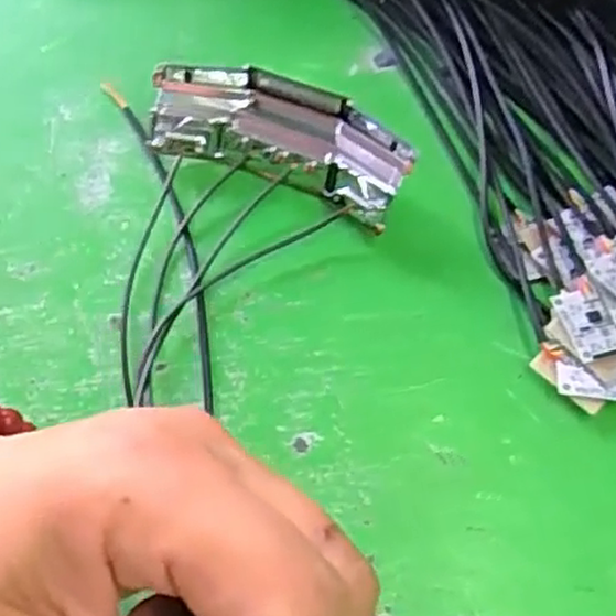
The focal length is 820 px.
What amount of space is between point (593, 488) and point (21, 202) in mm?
224

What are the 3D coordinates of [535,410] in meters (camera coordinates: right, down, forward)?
(0.074, 0.034, 0.274)

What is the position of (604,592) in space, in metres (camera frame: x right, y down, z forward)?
(0.087, 0.084, 0.249)

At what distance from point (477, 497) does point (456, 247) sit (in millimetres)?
91

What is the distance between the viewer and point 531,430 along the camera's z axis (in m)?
0.271

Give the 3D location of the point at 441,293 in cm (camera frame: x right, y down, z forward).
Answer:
(4.7, -0.5, 29.2)

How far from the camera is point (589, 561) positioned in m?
0.253

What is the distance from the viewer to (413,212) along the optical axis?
1.002 ft

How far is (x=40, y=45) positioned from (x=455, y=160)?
0.180 m

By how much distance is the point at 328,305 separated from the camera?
0.946 feet

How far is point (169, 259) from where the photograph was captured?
11.65 inches

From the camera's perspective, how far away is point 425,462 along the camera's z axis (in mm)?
265

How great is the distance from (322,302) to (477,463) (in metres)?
0.075

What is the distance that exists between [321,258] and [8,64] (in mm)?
160

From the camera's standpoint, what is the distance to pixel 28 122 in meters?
0.323

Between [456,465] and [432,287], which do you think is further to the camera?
[432,287]

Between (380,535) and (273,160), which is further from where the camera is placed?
(273,160)

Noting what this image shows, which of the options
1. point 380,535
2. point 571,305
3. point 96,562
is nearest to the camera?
point 96,562

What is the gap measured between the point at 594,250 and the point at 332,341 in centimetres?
9.8

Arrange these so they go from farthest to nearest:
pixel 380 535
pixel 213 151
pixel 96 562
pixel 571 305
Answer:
1. pixel 213 151
2. pixel 571 305
3. pixel 380 535
4. pixel 96 562

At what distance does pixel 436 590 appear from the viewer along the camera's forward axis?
249 millimetres

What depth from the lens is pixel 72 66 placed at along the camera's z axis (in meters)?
0.337
